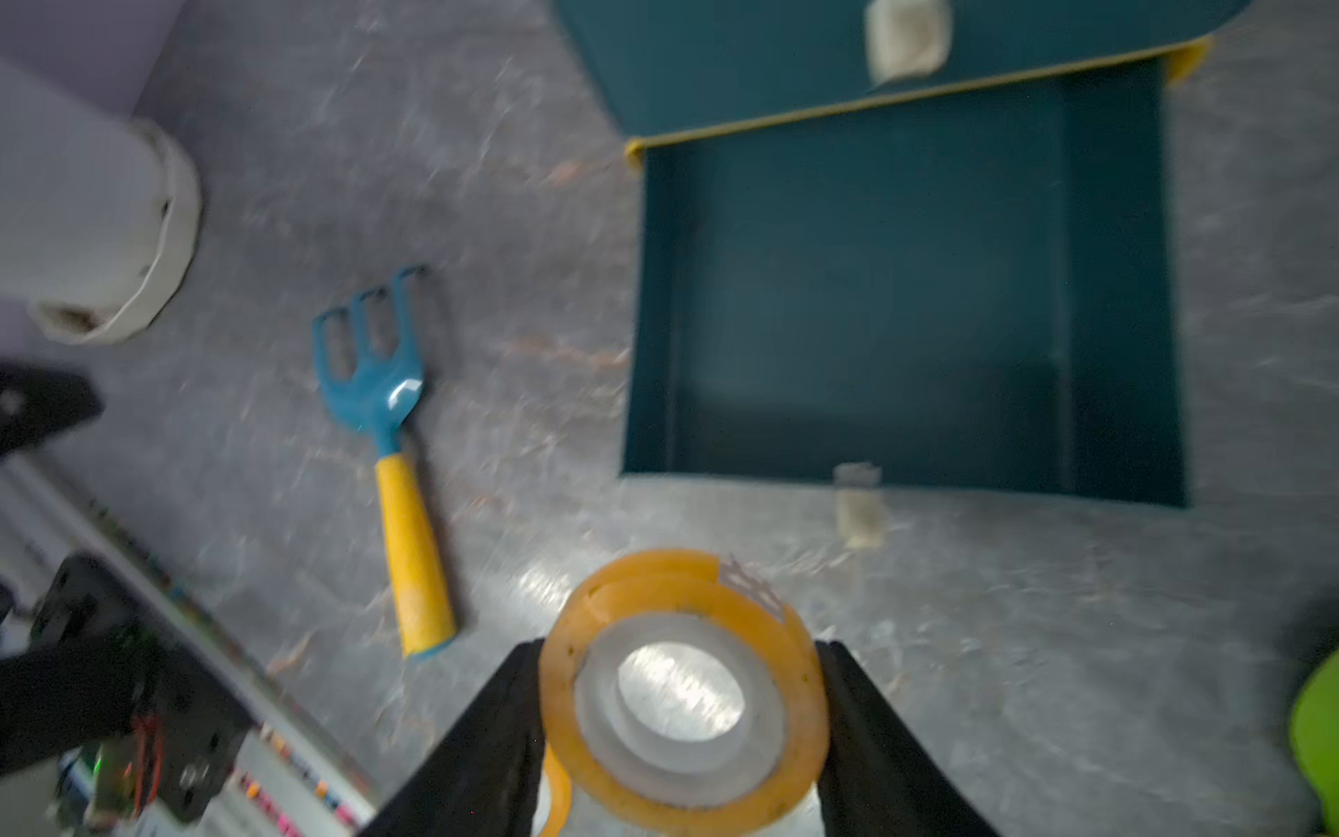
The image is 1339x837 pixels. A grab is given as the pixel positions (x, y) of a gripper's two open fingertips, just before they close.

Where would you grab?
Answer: [[372, 513], [448, 444]]

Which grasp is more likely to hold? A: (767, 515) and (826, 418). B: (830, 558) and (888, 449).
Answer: B

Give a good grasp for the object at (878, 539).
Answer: [[832, 556], [887, 451]]

